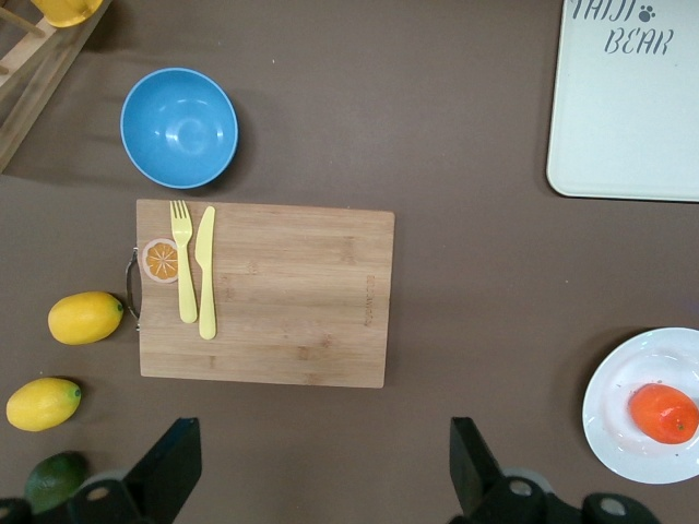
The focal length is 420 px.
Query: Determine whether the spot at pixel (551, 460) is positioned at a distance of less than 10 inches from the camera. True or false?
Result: false
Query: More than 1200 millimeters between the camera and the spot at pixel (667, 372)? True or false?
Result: false
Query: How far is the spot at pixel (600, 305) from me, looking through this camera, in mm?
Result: Estimated at 575 millimeters.
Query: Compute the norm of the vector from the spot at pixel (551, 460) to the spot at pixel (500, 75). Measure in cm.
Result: That's roughly 53.5 centimeters.
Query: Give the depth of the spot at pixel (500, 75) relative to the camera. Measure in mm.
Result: That's 531 millimeters.
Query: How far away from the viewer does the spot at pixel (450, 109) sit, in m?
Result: The depth is 0.536 meters.
